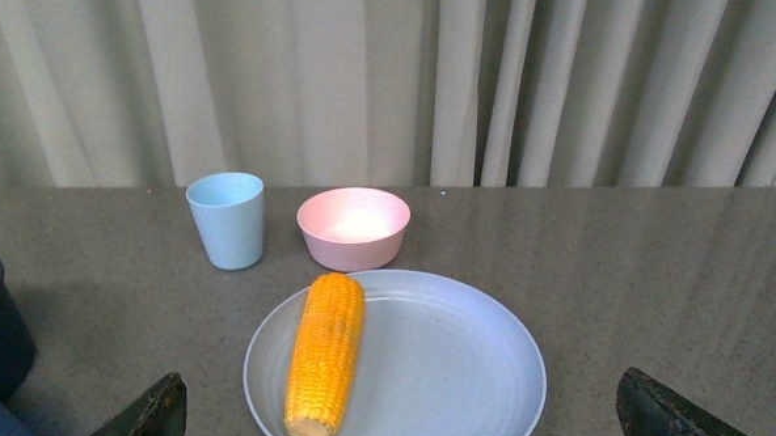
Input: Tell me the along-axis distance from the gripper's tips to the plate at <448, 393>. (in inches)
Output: 8.7 inches
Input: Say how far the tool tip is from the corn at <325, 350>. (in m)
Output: 0.283 metres
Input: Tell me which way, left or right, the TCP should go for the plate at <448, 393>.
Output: right
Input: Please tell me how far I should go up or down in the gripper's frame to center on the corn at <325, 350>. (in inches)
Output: 6.8 inches down
